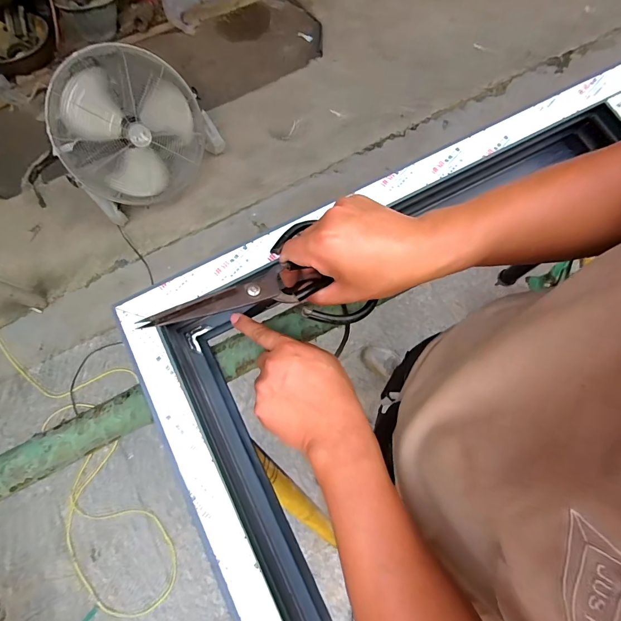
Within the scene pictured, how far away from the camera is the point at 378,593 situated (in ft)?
0.901

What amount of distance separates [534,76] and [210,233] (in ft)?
6.490

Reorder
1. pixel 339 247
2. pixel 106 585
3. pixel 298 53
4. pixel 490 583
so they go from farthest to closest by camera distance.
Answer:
1. pixel 298 53
2. pixel 106 585
3. pixel 490 583
4. pixel 339 247

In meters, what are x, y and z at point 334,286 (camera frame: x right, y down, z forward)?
(0.024, -0.024, 0.344)

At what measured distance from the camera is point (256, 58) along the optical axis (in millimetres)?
1987

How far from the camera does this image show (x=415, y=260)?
12.28 inches

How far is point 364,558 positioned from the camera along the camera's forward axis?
288 millimetres

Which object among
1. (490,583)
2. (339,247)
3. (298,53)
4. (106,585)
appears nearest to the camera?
(339,247)

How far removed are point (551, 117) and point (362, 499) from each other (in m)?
0.480

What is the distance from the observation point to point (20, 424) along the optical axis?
4.987 ft

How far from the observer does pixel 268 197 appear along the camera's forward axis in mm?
1731

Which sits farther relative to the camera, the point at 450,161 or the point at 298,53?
the point at 298,53

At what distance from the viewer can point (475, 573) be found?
35.8cm

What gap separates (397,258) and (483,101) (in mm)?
2062

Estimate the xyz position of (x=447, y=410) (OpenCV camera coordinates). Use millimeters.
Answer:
(128, 94, 332)

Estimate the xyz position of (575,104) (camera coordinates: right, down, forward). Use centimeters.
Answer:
(32.3, -25.1, 43.3)

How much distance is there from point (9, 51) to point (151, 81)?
1.137 m

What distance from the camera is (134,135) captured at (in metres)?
1.375

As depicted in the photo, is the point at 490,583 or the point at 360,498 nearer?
the point at 360,498

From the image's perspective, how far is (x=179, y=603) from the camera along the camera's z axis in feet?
4.469

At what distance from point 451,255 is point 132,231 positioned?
5.507 feet

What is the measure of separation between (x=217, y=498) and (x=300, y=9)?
2.601 metres

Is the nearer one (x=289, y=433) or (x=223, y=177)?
(x=289, y=433)
